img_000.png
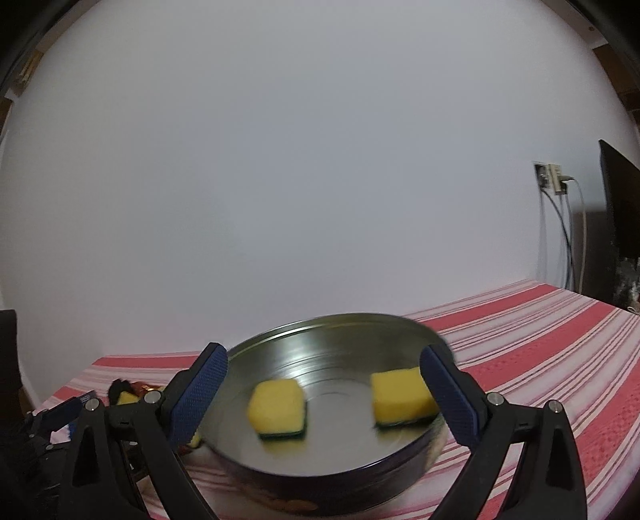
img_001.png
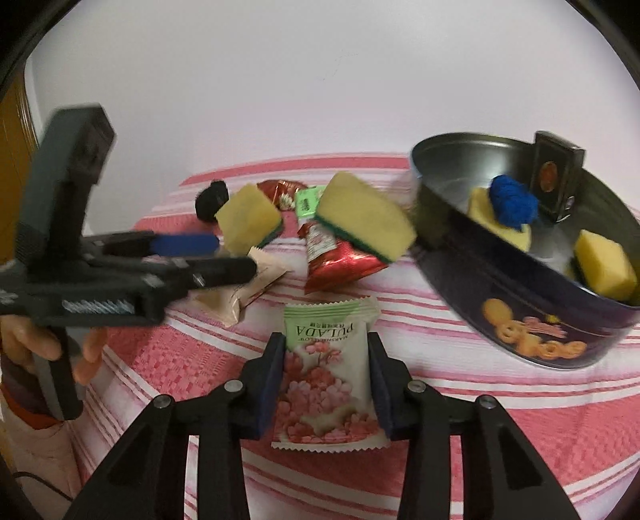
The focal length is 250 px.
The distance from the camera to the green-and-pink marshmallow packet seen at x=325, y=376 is 0.101 m.
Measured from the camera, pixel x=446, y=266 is 0.148 m away.
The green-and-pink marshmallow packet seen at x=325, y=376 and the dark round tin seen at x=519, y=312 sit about 0.111 m from each other.
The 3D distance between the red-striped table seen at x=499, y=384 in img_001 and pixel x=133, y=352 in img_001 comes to 0.315 m.
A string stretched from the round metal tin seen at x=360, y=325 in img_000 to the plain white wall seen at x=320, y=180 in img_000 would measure 0.267 m.
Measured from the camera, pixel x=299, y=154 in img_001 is 0.433 m away.
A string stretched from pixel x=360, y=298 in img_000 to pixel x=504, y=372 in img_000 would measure 0.305 m.
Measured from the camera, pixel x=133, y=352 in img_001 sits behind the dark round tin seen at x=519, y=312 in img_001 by 0.083 m.
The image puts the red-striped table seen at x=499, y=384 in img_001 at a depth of 0.114 m.
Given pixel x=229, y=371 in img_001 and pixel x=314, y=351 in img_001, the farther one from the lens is pixel x=229, y=371 in img_001.
